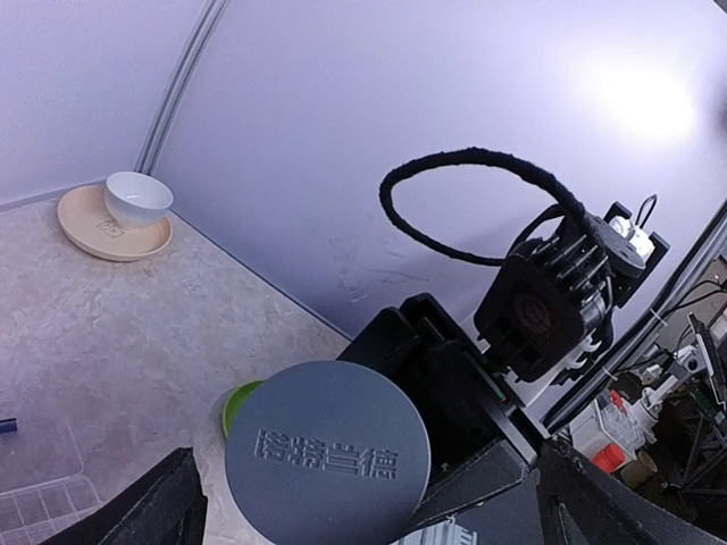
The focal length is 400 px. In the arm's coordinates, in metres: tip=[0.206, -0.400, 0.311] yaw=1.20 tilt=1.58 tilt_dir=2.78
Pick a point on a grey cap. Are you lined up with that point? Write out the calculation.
Grey cap: pixel (329, 460)
Spot straight below the gripper: (369, 471)
Offset right in the image ≈ -0.011 m
Offset up in the image ≈ -0.001 m
Image right, in the arm's axes = (cos(yaw), sin(yaw)) = (cos(1.20), sin(1.20)) = (0.362, 0.932)
Image up, in the arm's axes = (-sin(yaw), cos(yaw)) = (-0.932, 0.362)
Move = offset right × image right + offset up × image up = -0.011 × (0.362, 0.932) + (-0.001) × (-0.932, 0.362) = (-0.003, -0.011) m
Goal = tip + move = (0.206, -0.400) + (-0.003, -0.011) = (0.203, -0.411) m
Length of the move = √((-0.003)² + (-0.011)²) = 0.011 m
Lined up (within 0.02 m)? 0.011 < 0.02, so yes
